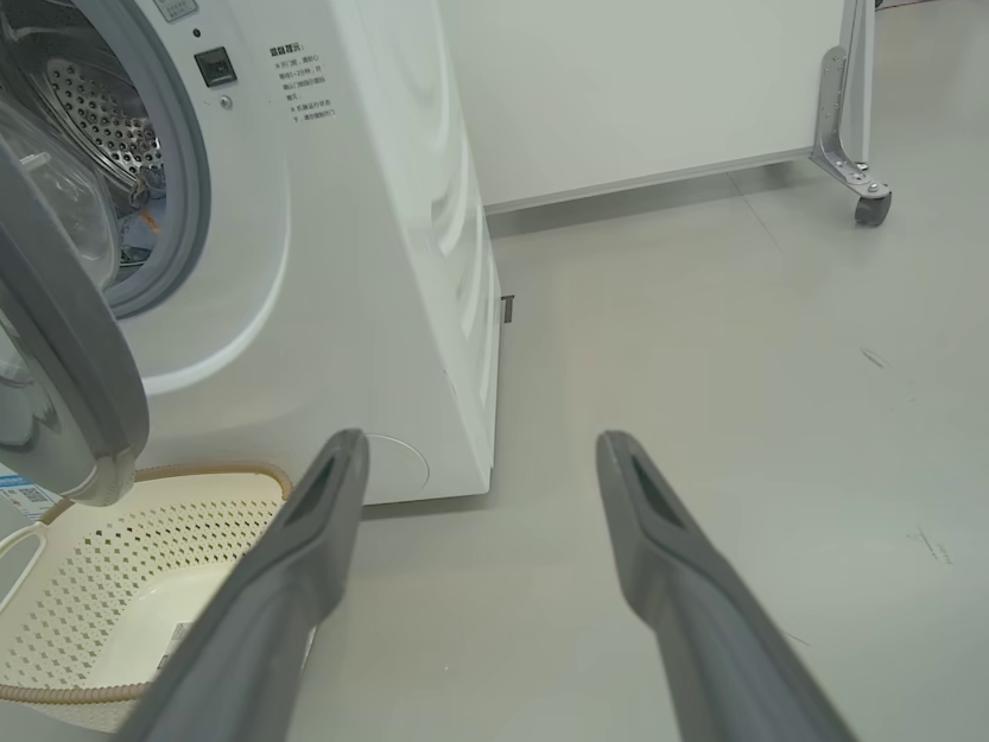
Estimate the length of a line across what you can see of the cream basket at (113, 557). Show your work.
Actual size: about 25.1 cm
Endpoints: (8, 700), (181, 466)
Apparent size = sqrt((181 - 8)^2 + (700 - 466)^2) = 291 px
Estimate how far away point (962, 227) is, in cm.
85.1
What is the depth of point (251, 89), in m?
0.386
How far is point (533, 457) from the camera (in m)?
0.708
